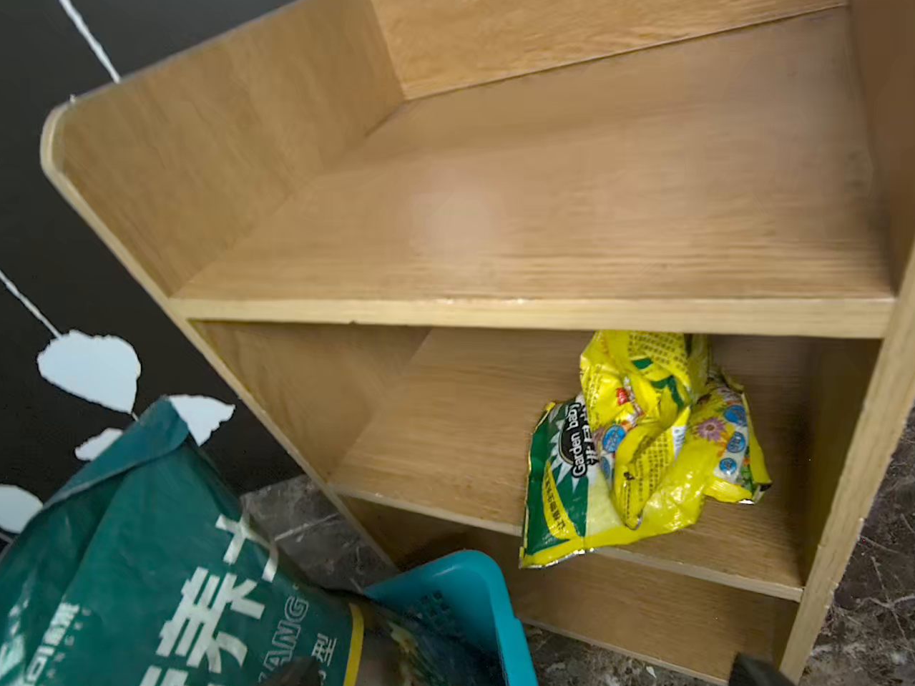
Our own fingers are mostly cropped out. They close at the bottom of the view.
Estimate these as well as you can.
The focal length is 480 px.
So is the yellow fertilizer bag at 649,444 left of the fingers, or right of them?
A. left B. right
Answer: B.
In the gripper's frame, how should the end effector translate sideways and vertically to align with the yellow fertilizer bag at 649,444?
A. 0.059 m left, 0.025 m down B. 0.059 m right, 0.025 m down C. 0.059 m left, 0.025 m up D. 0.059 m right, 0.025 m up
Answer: B.
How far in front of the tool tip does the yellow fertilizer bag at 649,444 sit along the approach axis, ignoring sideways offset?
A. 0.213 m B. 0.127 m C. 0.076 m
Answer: B.
